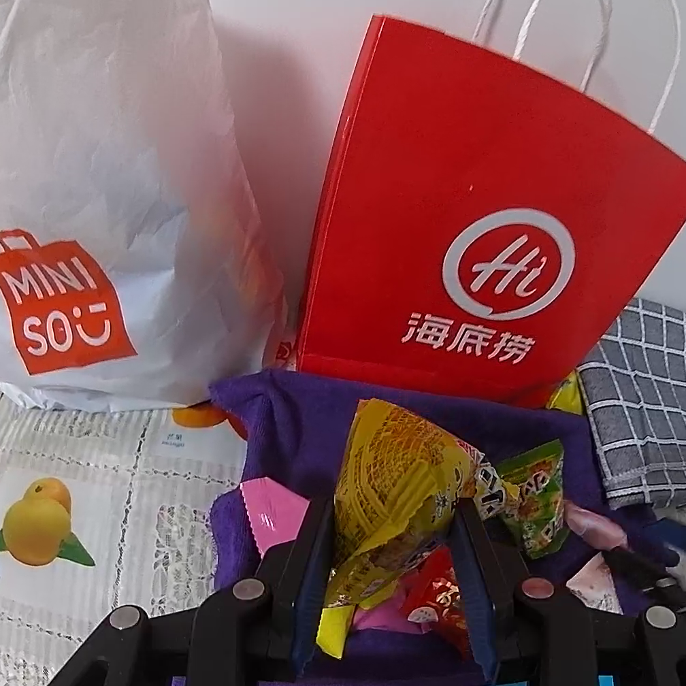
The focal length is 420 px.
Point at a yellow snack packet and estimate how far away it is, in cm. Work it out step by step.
Location: (403, 478)
Edge pixels: (334, 498), (448, 525)
Apparent size = √((448 − 334)² + (525 − 498)²) = 117 px
Real size ≈ 3.2 cm
Depth = focal length × real size / apparent size = 420 × 3.2 / 117 = 11.5 cm
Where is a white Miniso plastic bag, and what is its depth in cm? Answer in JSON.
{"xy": [78, 202], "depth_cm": 12.5}
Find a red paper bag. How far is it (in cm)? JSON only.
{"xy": [494, 214], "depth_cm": 20.5}
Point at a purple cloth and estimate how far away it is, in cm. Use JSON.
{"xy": [297, 417], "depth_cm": 29.0}
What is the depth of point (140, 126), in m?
0.114
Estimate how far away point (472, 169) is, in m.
0.182
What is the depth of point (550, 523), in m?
0.268
